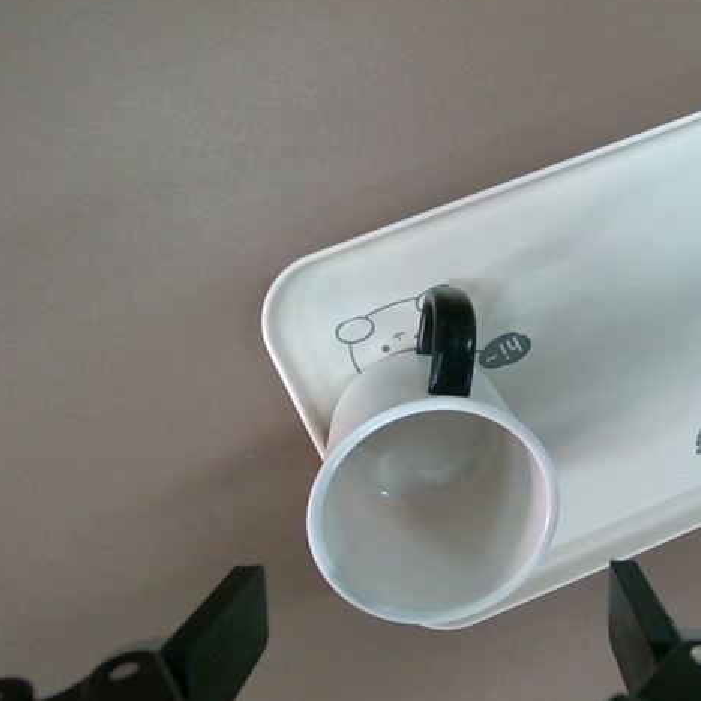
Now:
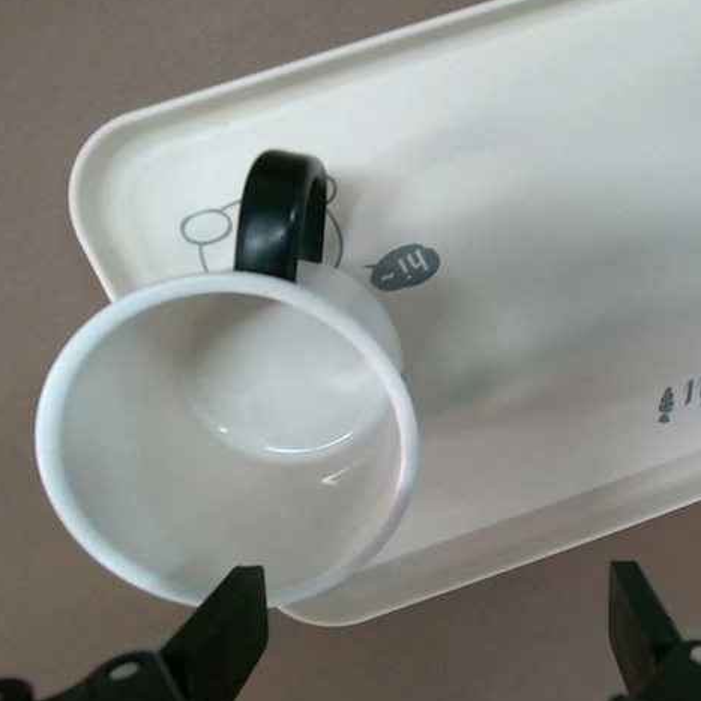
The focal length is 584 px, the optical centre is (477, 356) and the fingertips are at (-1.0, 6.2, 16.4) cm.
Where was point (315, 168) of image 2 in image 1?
[470, 305]
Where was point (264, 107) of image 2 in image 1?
[402, 239]
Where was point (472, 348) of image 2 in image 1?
[554, 407]
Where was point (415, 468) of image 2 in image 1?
[555, 512]
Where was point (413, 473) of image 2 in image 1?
[554, 516]
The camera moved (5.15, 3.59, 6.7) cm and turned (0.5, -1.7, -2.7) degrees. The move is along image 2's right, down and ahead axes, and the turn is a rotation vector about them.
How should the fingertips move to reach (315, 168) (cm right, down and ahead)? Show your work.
Match in image 1: (470, 305)
Lens distortion: small
With the camera's turn undone = (470, 305) rotated by (-0.5, 1.7, 2.7) degrees = (490, 310)
Disparity in x = 490 - 315 = 175 px
Pixels from centre = 490 - 477 = 13 px
Depth = (focal length * move right - pixels from centre * move ahead) / disparity = (584 * 5.15 - 13 * 6.7) / 175 = (3007.6 - 87.1) / 175 = 2920.5 / 175 = 16.7 cm
Right of the camera = (x - centre x) * depth / focal length = (315 - 477) * 16.7 / 584 = -4.6 cm
Down from the camera = (y - centre y) * depth / focal length = (168 - 356) * 16.7 / 584 = -5.4 cm
From the fingertips = (right, down, depth) - fingertips = (-4.6, -5.4, 16.7) - (-1.0, 6.2, 16.4) = (-3.6, -11.6, 0.3) cm
If I closed now, would that point be between the fingertips? no
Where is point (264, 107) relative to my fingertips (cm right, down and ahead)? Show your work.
Match in image 1: (402, 239)
Lens distortion: small
With the camera's turn undone = (402, 239) rotated by (-0.5, 1.7, 2.7) degrees = (425, 242)
Disparity in x = 425 - 264 = 161 px
Pixels from centre = 425 - 477 = -52 px
Depth = (focal length * move right - pixels from centre * move ahead) / disparity = (584 * 5.15 - (-52) * 6.7) / 161 = (3007.6 - (-348.4)) / 161 = 3356 / 161 = 20.8 cm
Right of the camera = (x - centre x) * depth / focal length = (264 - 477) * 20.8 / 584 = -7.6 cm
Down from the camera = (y - centre y) * depth / focal length = (107 - 356) * 20.8 / 584 = -8.9 cm
From the fingertips = (right, down, depth) - fingertips = (-7.6, -8.9, 20.8) - (-1.0, 6.2, 16.4) = (-6.6, -15.1, 4.4) cm
If I closed now, would that point be between the fingertips? no
